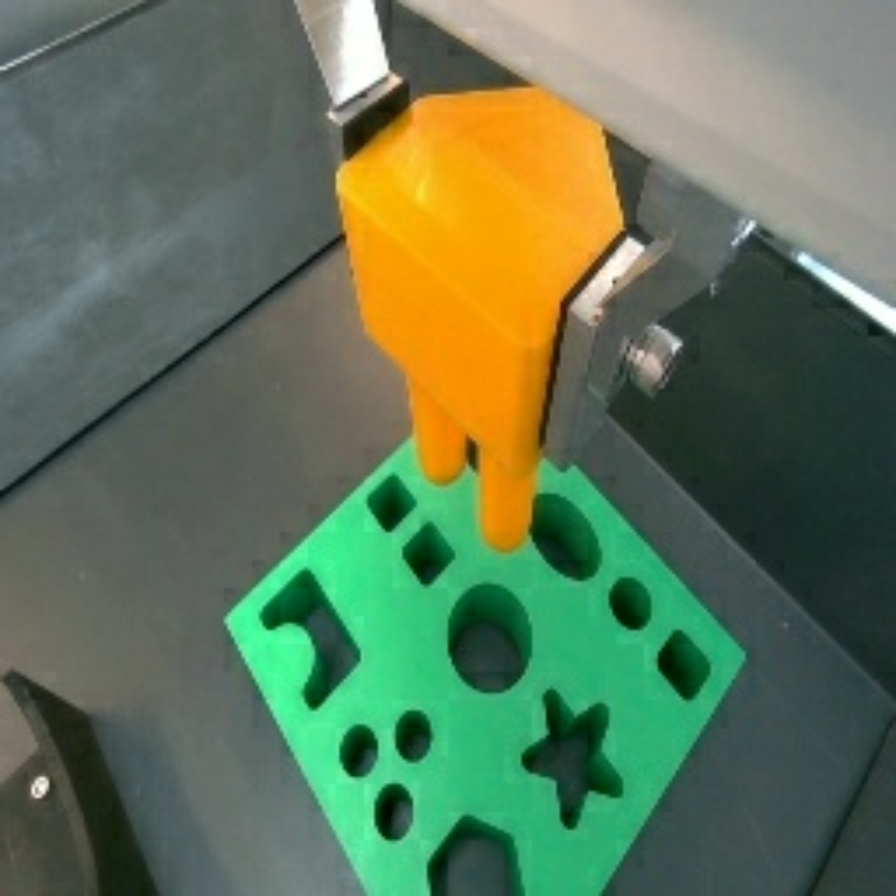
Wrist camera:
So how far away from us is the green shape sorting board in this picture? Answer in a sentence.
The depth is 321 mm.
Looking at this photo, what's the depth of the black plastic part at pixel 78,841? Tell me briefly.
Roughly 283 mm.
